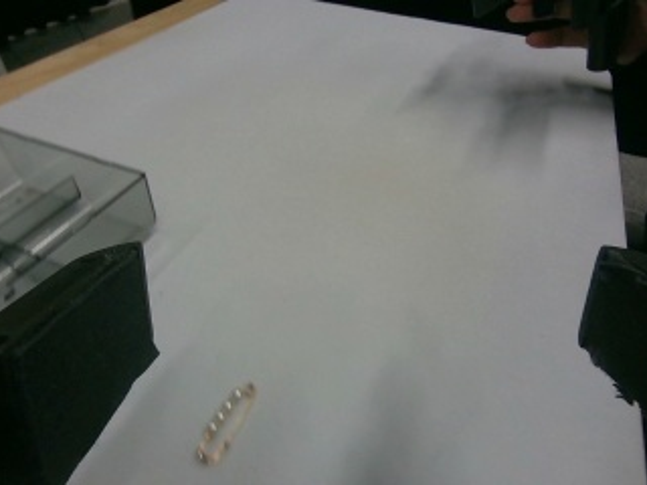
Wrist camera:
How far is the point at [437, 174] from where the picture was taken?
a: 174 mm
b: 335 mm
b
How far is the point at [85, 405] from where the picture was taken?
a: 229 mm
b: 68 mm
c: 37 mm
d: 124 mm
b
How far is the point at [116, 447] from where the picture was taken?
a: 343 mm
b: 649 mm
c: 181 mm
c
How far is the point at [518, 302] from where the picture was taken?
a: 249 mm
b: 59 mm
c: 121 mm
a
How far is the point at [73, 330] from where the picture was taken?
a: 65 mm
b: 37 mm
a
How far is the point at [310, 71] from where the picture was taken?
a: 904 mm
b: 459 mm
b
